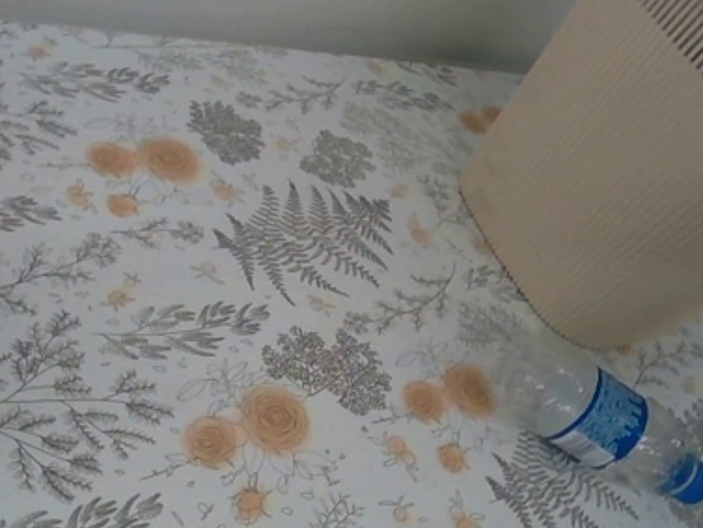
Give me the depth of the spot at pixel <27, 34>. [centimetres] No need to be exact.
It's about 50 cm away.
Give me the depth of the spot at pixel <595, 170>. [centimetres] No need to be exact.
It's about 50 cm away.
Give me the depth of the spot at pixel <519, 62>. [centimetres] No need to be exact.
It's about 84 cm away.
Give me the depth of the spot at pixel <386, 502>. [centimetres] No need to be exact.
It's about 41 cm away.
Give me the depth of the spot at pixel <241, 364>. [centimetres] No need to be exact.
It's about 42 cm away.
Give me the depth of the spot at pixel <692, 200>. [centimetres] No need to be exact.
It's about 46 cm away.
